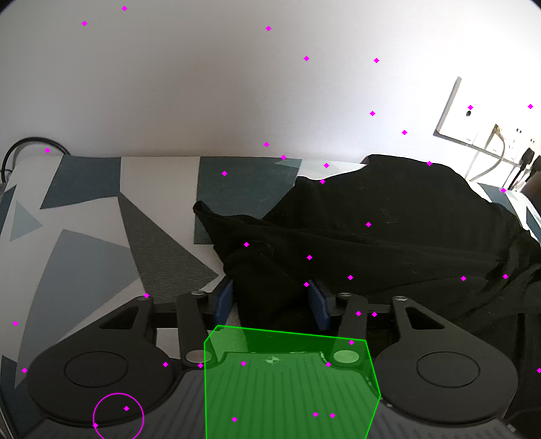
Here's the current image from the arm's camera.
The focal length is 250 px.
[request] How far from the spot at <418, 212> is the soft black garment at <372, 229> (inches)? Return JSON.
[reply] {"answer_in": 2.5}
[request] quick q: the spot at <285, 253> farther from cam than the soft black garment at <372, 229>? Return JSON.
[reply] {"answer": false}
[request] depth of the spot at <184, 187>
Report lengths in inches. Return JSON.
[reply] {"answer_in": 9.0}
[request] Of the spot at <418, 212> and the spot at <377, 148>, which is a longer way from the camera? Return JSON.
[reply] {"answer": "spot at <377, 148>"}
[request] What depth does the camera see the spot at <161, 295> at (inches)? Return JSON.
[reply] {"answer_in": 6.1}
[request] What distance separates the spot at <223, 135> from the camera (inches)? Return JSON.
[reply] {"answer_in": 10.3}
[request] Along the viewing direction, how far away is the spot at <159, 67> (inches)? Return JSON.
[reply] {"answer_in": 7.5}
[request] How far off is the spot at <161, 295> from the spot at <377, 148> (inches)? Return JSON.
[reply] {"answer_in": 11.5}
